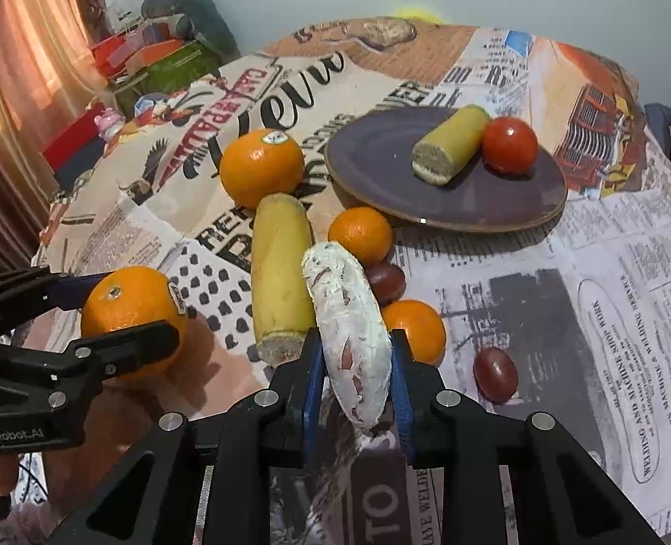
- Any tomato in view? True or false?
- true
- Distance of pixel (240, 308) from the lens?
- 182 millimeters
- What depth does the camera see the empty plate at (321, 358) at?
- I don't see any empty plate in this image.
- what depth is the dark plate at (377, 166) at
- 234 millimeters
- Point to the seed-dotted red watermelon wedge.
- I can't spot any seed-dotted red watermelon wedge.
